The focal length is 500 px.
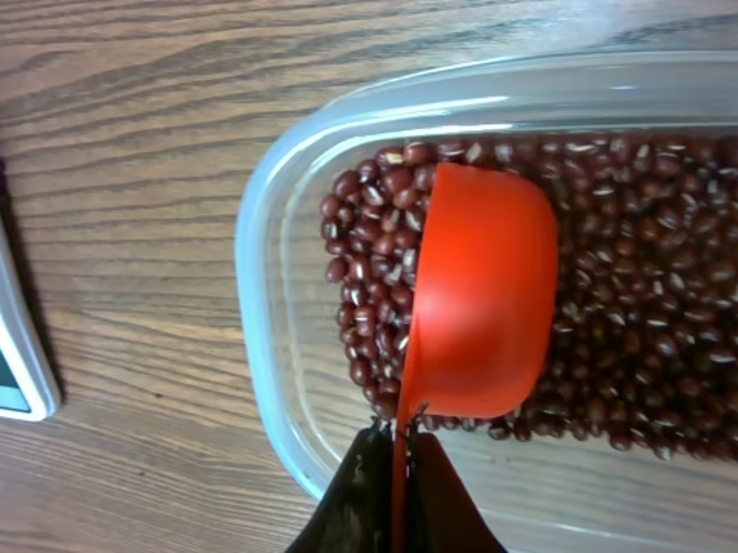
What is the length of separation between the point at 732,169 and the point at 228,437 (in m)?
0.234

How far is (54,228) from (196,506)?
0.161m

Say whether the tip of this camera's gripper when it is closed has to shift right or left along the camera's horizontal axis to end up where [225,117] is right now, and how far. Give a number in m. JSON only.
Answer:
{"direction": "left", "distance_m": 0.063}

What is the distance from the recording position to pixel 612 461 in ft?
0.597

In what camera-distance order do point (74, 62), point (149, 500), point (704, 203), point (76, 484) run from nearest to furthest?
point (704, 203), point (74, 62), point (149, 500), point (76, 484)

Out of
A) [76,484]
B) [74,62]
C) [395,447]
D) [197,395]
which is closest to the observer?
[395,447]

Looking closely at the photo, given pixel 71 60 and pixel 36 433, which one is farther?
pixel 36 433

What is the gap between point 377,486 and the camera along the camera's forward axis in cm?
7.0

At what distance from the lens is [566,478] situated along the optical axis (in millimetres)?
191

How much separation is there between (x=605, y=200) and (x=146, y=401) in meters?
0.239

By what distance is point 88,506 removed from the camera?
313 mm

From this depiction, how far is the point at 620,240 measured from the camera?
13.5 centimetres

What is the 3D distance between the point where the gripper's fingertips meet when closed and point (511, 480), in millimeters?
127

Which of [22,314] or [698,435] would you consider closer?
[698,435]

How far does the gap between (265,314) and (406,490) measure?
0.066 m

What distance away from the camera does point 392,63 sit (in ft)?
0.553

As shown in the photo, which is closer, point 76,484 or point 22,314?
point 22,314

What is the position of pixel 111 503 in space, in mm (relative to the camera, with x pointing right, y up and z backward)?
(-150, -133, -304)

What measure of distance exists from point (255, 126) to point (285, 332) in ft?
0.318

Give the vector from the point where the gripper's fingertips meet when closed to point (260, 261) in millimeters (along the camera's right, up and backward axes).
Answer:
(-34, 38, -31)

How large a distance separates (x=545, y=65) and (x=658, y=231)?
6.2 cm

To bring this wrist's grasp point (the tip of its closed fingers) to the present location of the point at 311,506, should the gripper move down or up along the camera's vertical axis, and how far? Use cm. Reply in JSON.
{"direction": "down", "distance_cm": 7.8}

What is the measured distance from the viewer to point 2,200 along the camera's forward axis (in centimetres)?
25.8

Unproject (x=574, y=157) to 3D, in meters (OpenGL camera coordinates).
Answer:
(0.056, 0.033, -0.131)

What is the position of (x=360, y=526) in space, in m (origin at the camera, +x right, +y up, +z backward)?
(-0.001, -0.030, -0.060)

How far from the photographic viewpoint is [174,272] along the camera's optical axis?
0.232 metres

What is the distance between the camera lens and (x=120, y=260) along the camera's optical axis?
0.242 metres
